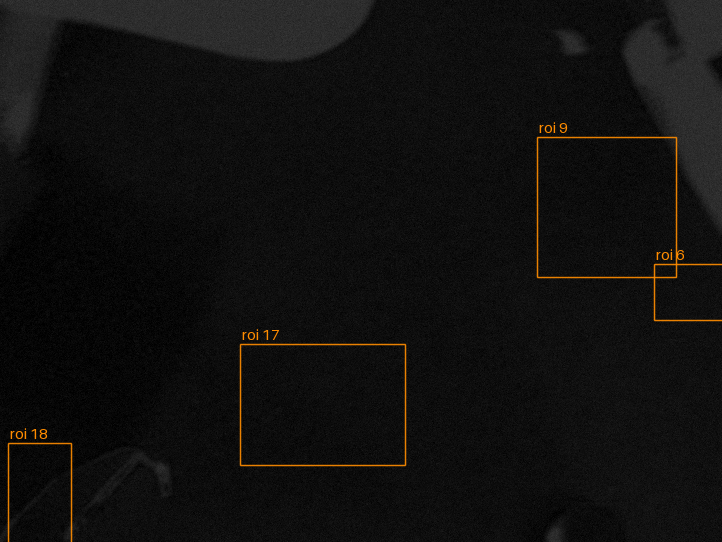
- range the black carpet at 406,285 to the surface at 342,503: 15.7 cm.
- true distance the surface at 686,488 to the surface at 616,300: 14.9 cm.
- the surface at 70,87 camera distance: 67.4 cm.
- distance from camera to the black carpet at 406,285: 70.2 cm.
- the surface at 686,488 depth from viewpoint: 72.4 cm.
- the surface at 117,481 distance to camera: 9.5 cm.
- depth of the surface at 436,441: 69.2 cm.
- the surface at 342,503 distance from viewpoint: 67.4 cm.
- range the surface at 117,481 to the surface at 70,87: 61.8 cm.
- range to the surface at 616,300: 73.2 cm.
